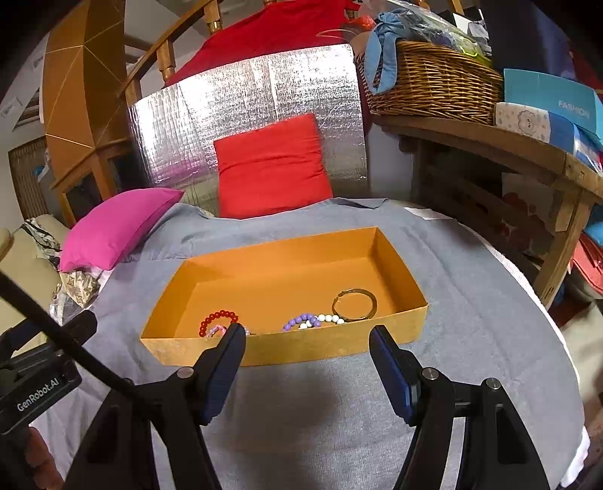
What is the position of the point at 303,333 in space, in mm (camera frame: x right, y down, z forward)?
(-2, 69, 231)

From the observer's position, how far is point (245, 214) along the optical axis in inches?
29.06

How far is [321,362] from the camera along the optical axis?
26.2cm

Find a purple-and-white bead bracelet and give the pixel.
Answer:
[311,321]

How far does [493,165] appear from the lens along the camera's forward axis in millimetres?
552

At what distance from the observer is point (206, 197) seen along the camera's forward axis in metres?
0.969

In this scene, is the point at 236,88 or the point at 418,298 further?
the point at 236,88

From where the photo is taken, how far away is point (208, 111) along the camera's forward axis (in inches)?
28.53

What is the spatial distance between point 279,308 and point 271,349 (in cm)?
10.5

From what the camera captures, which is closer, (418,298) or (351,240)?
(418,298)

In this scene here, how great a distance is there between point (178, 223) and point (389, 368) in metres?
0.681

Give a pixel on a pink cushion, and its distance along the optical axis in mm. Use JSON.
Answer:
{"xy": [121, 226], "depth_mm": 457}

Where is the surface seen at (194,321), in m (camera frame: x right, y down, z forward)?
(-0.186, 0.093, 0.349)

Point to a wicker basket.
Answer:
(433,83)

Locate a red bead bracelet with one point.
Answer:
[219,316]

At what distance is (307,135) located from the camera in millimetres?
767

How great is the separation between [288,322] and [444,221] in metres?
0.437

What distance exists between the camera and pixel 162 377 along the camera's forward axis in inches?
10.39

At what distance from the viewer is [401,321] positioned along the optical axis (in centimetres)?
23.1

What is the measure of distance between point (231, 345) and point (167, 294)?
0.309 metres

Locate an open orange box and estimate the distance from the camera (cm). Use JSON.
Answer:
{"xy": [320, 349], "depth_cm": 24.9}

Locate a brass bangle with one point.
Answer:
(355,303)

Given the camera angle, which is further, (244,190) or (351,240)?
(244,190)
